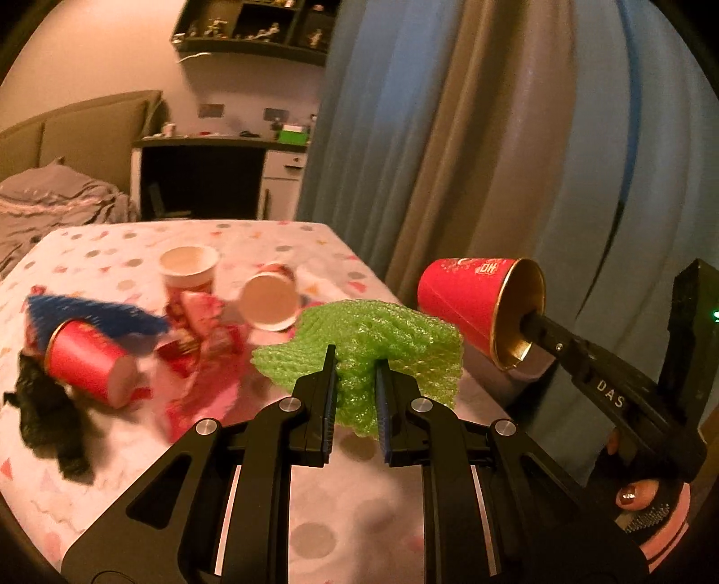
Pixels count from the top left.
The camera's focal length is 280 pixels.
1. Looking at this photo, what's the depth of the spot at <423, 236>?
Approx. 578 mm.
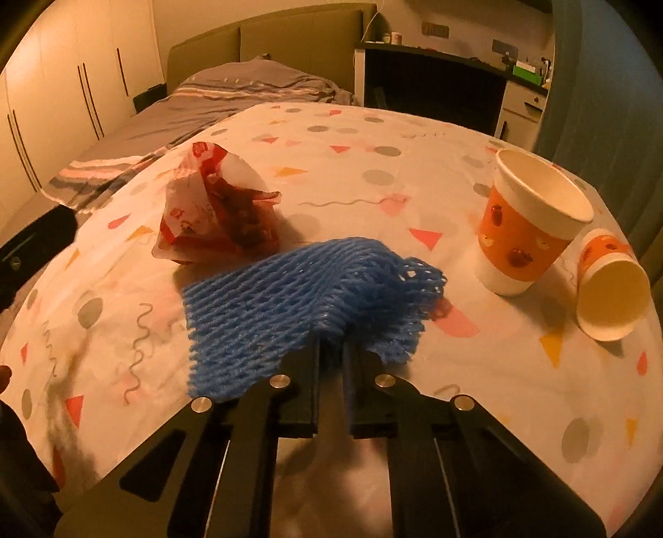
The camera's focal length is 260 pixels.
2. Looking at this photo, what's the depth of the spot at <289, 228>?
Approx. 189 mm.
